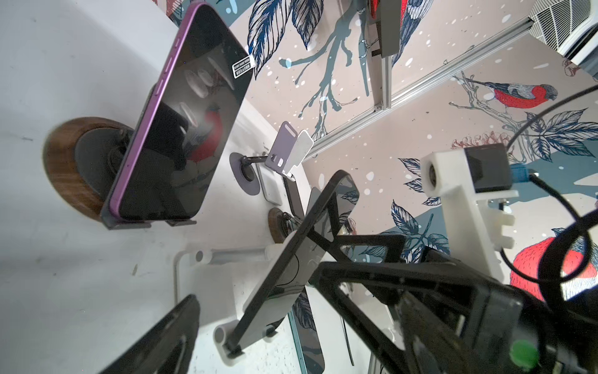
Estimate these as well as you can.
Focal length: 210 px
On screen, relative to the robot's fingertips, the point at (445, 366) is lower.
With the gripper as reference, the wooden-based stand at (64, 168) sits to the left.
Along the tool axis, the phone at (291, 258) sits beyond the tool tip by 5 cm.
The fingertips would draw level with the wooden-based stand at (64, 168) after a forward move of 7 cm.
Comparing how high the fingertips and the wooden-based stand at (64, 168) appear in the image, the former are lower.
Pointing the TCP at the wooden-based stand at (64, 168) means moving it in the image up.
